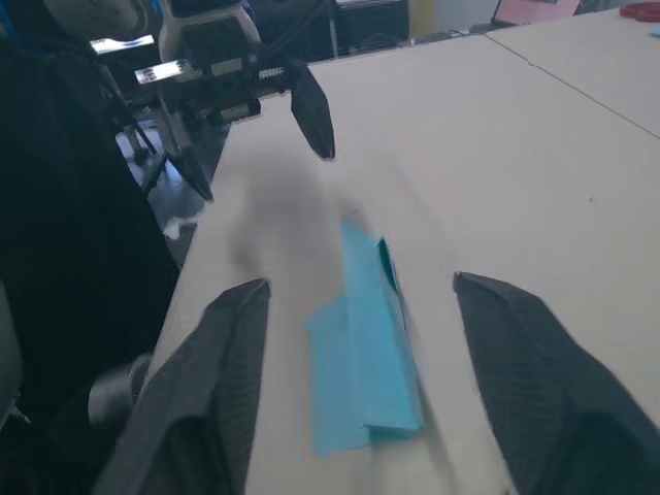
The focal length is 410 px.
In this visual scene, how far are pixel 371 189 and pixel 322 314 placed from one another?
0.13m

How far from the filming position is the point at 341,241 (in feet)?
0.90

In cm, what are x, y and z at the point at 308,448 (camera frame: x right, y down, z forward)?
(-0.9, 8.6, 17.1)

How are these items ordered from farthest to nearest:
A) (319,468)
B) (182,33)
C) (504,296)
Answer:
(182,33), (319,468), (504,296)

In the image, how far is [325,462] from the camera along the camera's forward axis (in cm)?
16.5

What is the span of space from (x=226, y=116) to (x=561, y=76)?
1.310 feet

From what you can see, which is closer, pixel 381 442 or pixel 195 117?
pixel 381 442

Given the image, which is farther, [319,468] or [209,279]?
[209,279]

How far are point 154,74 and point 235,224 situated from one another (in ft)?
0.39

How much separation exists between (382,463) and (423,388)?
0.126 ft

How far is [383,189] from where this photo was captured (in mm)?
320

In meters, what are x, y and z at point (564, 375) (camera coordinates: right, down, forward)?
(0.035, 0.020, 0.060)

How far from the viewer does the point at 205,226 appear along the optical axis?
1.052 feet

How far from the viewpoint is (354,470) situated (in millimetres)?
161

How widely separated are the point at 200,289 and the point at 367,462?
154 mm

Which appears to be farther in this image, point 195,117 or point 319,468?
point 195,117

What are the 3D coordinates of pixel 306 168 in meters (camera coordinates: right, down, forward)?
(-0.021, -0.069, 0.363)

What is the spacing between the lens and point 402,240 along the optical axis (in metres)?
0.27

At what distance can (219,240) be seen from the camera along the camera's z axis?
0.990 feet

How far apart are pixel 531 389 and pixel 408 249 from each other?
0.20 m

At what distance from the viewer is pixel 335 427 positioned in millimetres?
176

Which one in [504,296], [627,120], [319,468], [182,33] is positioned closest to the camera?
[504,296]

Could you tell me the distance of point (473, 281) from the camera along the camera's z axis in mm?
90
